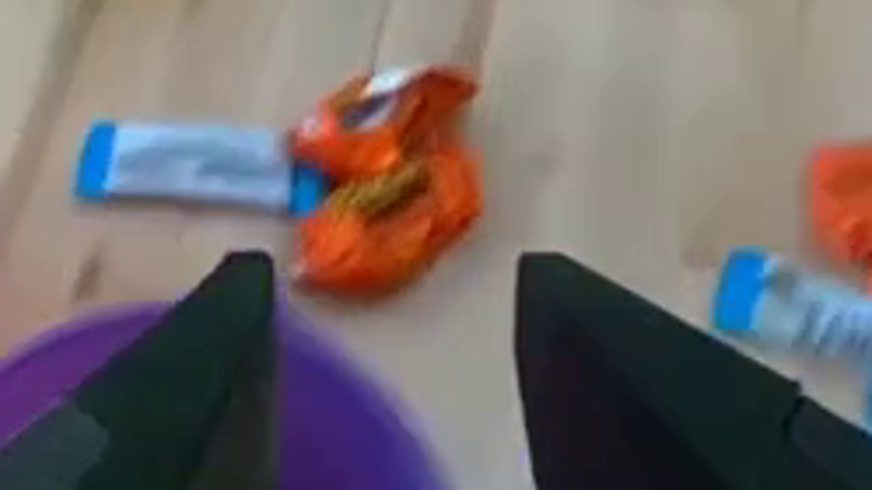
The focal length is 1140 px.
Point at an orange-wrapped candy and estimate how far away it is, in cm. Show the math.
Position in the image: (376, 141)
Edge pixels: (381, 73), (390, 287)
Apparent span = sqrt((390 - 381)^2 + (287 - 73)^2) = 214 px
Real span ≈ 8.1 cm
Depth = focal length * real span / apparent span = 1140 * 8.1 / 214 = 43.1 cm
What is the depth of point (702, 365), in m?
0.079
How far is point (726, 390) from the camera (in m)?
0.075
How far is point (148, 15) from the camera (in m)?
0.492
